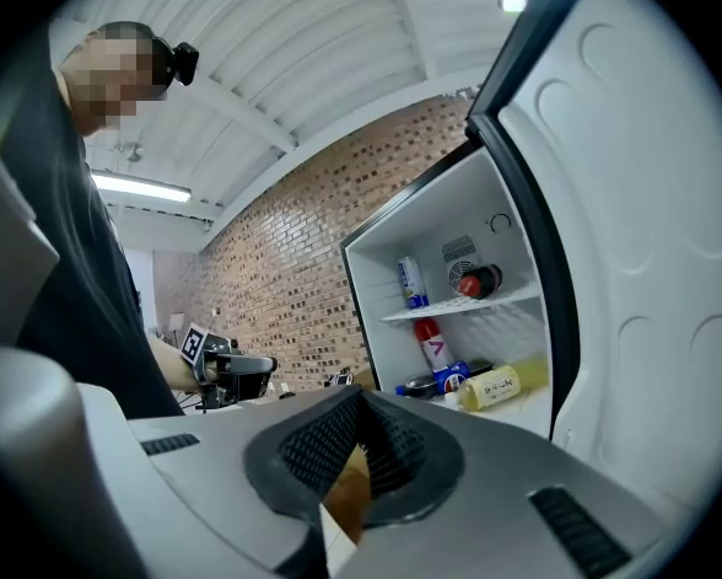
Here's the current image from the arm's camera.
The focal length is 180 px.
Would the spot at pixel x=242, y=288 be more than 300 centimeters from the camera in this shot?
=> No.
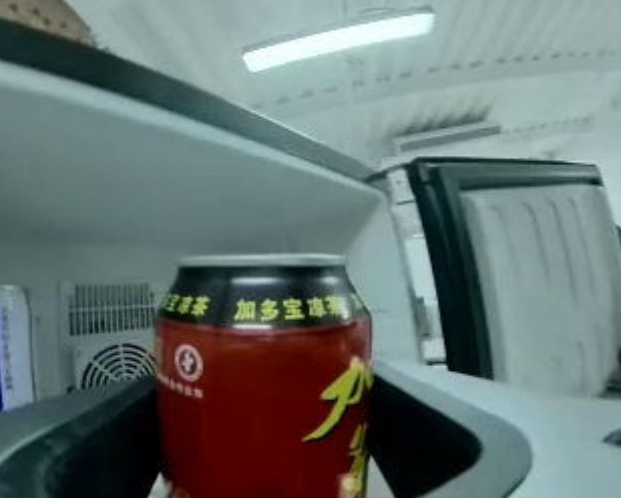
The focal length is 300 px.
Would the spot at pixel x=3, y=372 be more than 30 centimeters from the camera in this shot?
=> No.
